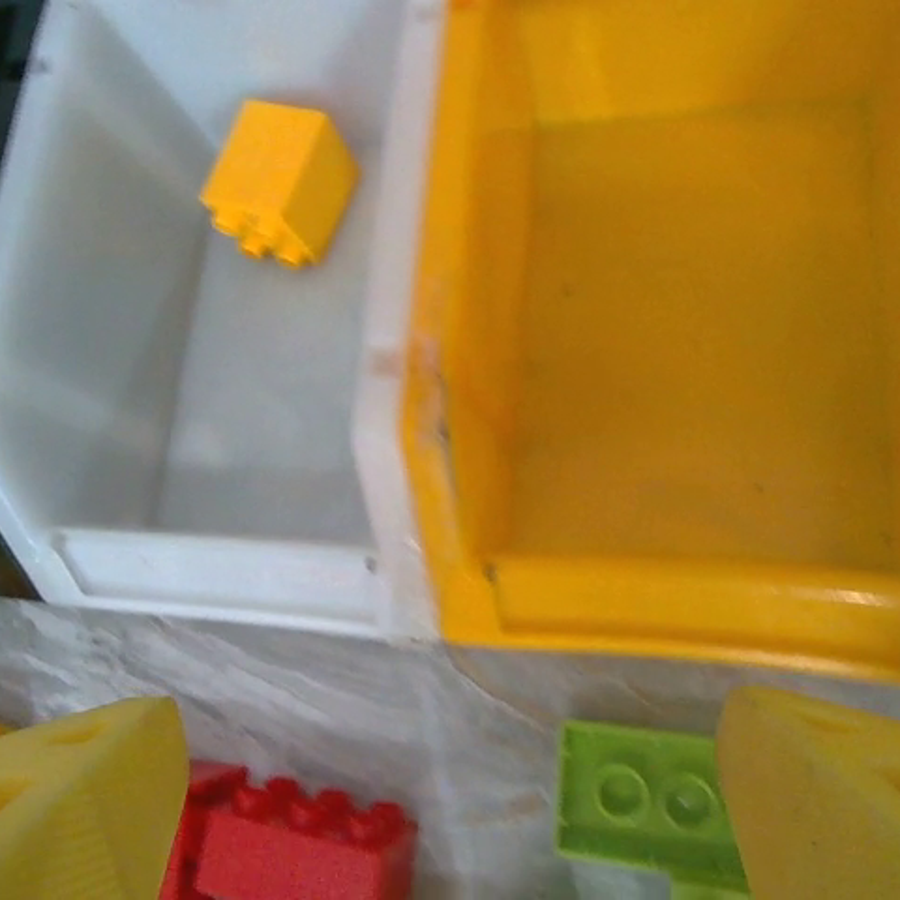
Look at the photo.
1. If you cut the photo in half but wanted to keep the part of the white bin seen at column 216, row 563, which half would you throw away, left or right?
Right
2. Printed on a clear overhead transparency and flipped over, which side of the red brick seen at column 291, row 854 would the lime green brick seen at column 647, row 799 show up on, right or left?
Left
3. Tallying items from right to left across the image, does the lime green brick seen at column 647, row 799 get tallied before the red brick seen at column 291, row 854?
Yes
